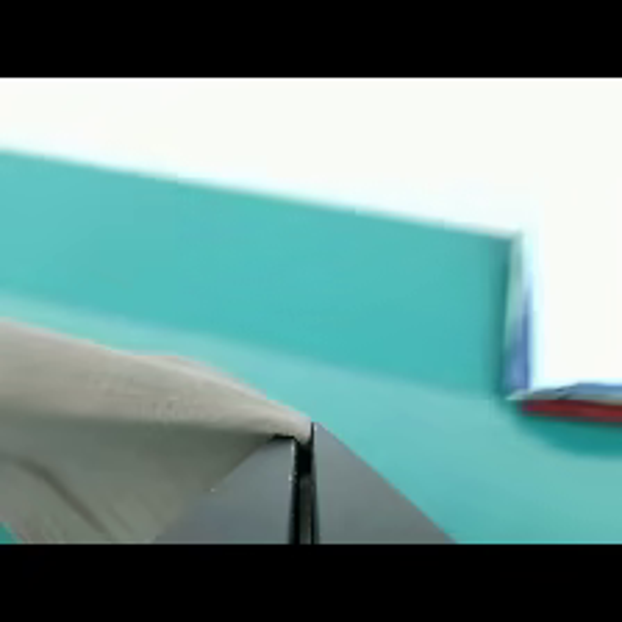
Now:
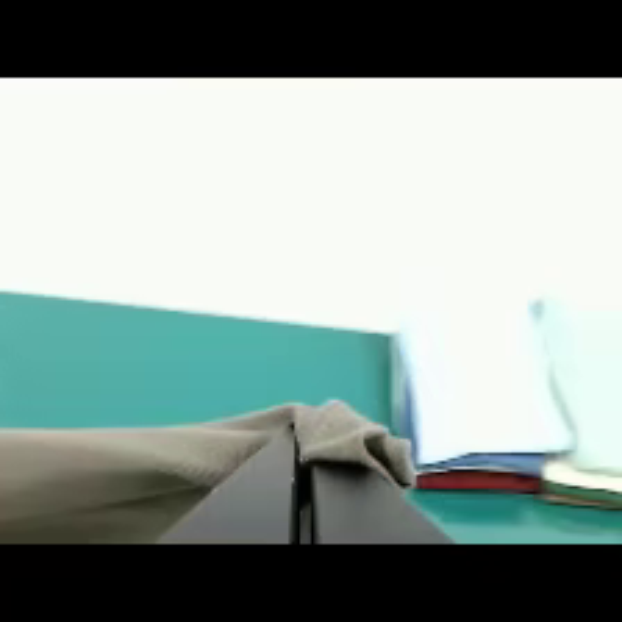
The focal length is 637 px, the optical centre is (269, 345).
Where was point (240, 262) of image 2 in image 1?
[348, 145]
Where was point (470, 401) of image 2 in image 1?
[599, 322]
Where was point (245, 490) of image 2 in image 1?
on the gripper
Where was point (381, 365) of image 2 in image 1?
[498, 272]
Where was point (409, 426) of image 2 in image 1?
[525, 344]
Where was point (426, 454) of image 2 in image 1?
[538, 377]
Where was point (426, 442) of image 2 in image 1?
[540, 365]
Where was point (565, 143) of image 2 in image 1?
out of view
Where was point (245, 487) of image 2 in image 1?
on the gripper
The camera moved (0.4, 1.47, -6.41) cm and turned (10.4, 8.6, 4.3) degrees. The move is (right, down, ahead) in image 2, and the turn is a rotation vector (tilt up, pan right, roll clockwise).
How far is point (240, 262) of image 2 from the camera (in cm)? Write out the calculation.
Same point in image 1: (348, 145)
Lens distortion: small
Corrected for the turn = (348, 145) rotated by (-10.4, -8.6, -4.3) degrees = (240, 266)
Parallax in y = 266 - 262 = 4 px, too small to triangulate
Estimated depth: about 105.9 cm
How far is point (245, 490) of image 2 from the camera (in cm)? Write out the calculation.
Same point in image 1: it moves with the camera, so can't triangulate
Estimated depth: about 12.7 cm
